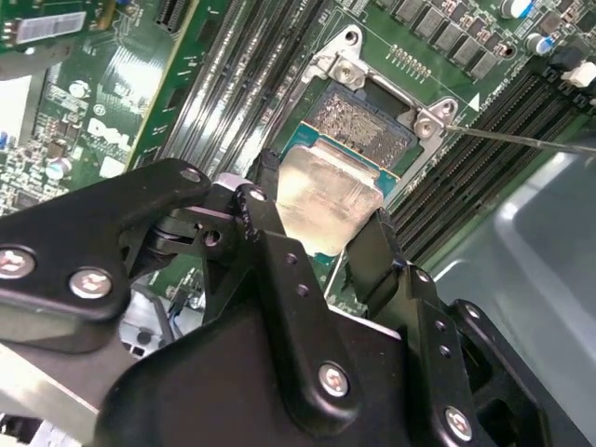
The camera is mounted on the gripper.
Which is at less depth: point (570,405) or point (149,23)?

point (570,405)

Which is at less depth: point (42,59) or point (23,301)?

point (23,301)

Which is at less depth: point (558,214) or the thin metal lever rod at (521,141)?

the thin metal lever rod at (521,141)

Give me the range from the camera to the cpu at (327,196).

14.4 centimeters

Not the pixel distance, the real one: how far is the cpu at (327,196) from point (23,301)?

10.7 centimeters

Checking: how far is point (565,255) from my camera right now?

16.1 centimeters

